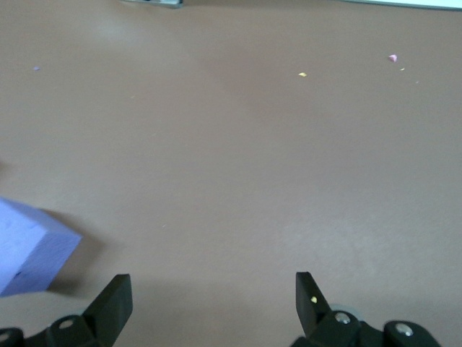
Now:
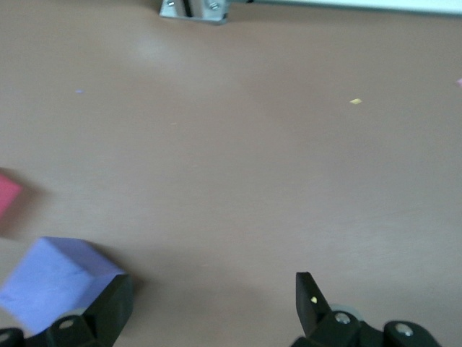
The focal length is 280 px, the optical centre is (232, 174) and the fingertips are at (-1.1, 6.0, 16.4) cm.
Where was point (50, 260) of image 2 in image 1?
[3, 216]
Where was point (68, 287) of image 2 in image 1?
[20, 241]
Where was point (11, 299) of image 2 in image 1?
out of view
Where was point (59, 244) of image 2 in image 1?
[14, 204]
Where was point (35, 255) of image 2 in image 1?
out of view
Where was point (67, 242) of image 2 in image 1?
[23, 206]
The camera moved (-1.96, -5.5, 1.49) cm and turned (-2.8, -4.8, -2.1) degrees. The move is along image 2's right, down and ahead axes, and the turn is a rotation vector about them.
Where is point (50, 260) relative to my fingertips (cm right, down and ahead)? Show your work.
Match in image 1: (3, 216)
Lens distortion: small
Without the rotation = (3, 216) rotated by (2.8, 4.8, 2.1) degrees = (40, 193)
Parallax in y = 193 - 260 = -67 px
Pixels from centre = 193 - 174 = 19 px
Depth = (focal length * move down - pixels from centre * move ahead) / parallax = (280 * (-5.5) - 19 * 1.49) / (-67) = (-1540 - 28.31) / (-67) = -1568.31 / (-67) = 23.4 cm
Right of the camera ≈ -15.4 cm
Down from the camera ≈ 7.3 cm
From the fingertips = (right, down, depth) - fingertips = (-15.4, 7.3, 23.4) - (-1.1, 6.0, 16.4) = (-14.3, 1.3, 7.0) cm
Between the fingers? no
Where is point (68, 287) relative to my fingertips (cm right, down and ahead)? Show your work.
Match in image 1: (20, 241)
Lens distortion: small
Without the rotation = (20, 241) rotated by (2.8, 4.8, 2.1) degrees = (55, 216)
Parallax in y = 216 - 287 = -71 px
Pixels from centre = 216 - 174 = 42 px
Depth = (focal length * move down - pixels from centre * move ahead) / parallax = (280 * (-5.5) - 42 * 1.49) / (-71) = (-1540 - 62.58) / (-71) = -1602.58 / (-71) = 22.6 cm
Right of the camera ≈ -13.5 cm
Down from the camera ≈ 9.2 cm
From the fingertips = (right, down, depth) - fingertips = (-13.5, 9.2, 22.6) - (-1.1, 6.0, 16.4) = (-12.4, 3.2, 6.2) cm
Between the fingers? no
